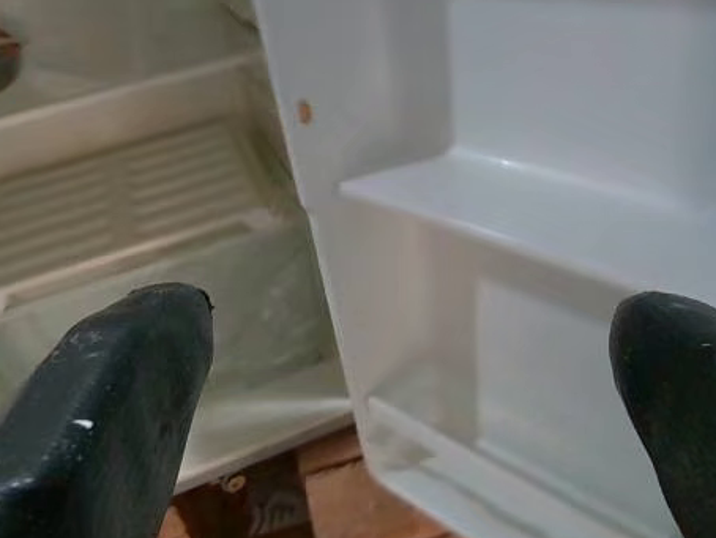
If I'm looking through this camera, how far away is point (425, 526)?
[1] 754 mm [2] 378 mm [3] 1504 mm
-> [1] 754 mm
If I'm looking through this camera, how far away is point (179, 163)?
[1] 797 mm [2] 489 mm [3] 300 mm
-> [1] 797 mm
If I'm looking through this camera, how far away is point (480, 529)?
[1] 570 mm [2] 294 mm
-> [1] 570 mm
